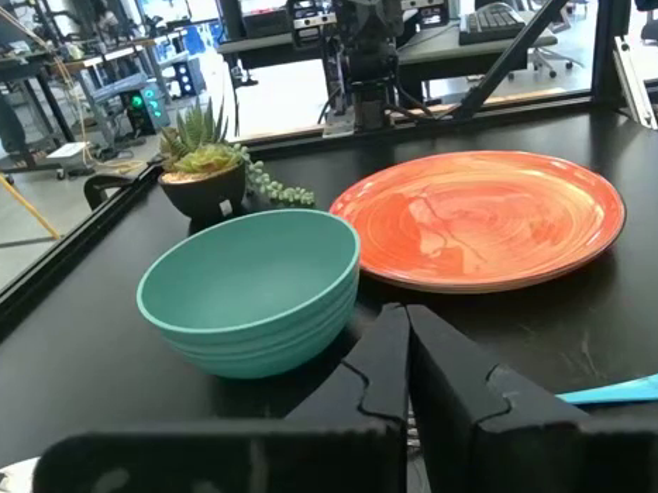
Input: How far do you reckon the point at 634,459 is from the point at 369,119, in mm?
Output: ~728mm
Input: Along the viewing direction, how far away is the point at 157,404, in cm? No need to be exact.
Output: ~32cm
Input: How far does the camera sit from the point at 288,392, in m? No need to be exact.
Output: ~0.30m
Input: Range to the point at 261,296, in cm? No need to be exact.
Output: ~38cm
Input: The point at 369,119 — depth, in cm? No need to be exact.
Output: ~73cm
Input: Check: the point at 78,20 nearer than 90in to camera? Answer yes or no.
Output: no
